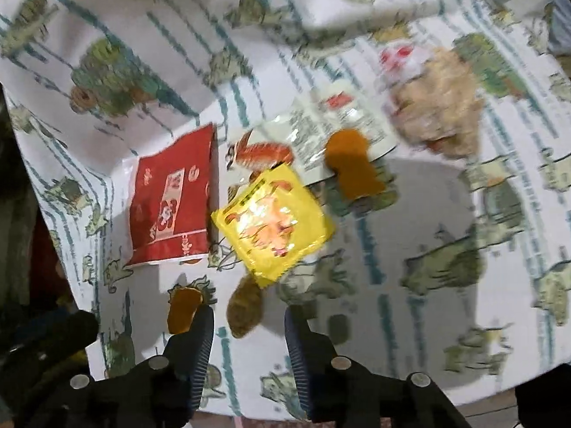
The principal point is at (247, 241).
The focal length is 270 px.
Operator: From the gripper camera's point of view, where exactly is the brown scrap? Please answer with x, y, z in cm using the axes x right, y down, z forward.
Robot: (-0.2, 4.0, 15.6)
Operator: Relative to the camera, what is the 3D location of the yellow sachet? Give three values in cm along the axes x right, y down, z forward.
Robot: (1.5, -1.0, 16.0)
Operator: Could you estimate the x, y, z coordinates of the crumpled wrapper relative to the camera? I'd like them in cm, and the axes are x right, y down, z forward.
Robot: (8.8, -6.3, 9.0)
